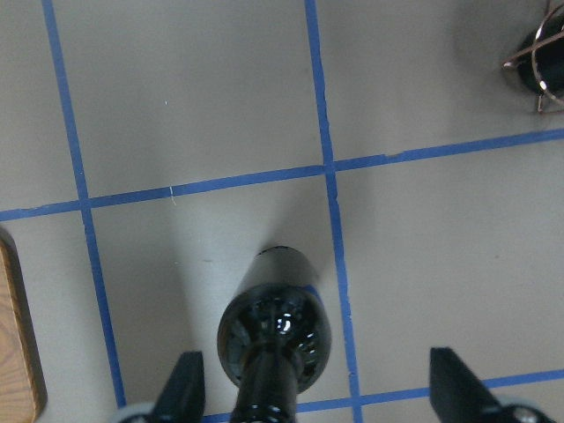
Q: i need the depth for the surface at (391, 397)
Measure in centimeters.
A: Around 41.8 centimeters.
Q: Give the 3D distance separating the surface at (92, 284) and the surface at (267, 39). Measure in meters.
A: Around 0.297 meters.
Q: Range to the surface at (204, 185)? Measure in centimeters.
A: Around 39.7 centimeters.
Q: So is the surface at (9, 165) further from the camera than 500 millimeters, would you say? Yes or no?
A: No.
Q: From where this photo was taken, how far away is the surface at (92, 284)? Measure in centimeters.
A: Around 41.1 centimeters.
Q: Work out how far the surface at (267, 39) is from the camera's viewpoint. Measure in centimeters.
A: Around 38.1 centimeters.
